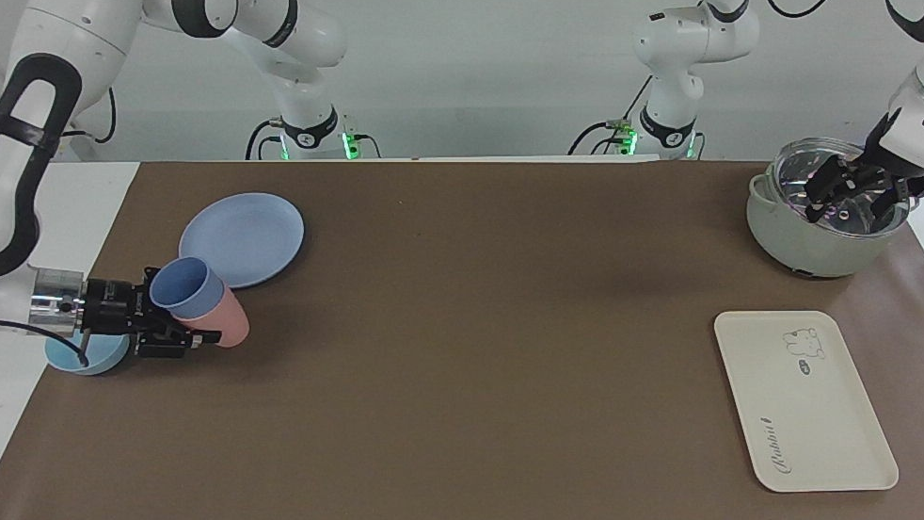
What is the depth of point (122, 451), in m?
0.872
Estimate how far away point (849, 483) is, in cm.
86.1
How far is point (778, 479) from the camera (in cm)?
86.0
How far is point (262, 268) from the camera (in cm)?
106.5
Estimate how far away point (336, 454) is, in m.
0.877
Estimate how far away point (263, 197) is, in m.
1.145
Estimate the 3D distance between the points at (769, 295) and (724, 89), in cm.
106.4
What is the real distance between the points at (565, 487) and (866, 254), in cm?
66.2
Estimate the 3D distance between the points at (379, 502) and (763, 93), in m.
1.762
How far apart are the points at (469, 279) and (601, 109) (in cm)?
110.5
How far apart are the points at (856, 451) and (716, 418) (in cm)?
21.2
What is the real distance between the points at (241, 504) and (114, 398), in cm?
29.0
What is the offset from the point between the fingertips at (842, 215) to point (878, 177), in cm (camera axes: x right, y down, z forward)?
-1.1, -3.5, -8.6
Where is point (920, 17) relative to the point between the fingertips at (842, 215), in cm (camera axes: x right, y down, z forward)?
-4.6, -16.8, -20.0
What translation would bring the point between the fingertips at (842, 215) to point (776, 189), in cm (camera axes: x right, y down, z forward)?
5.4, -7.4, 28.5
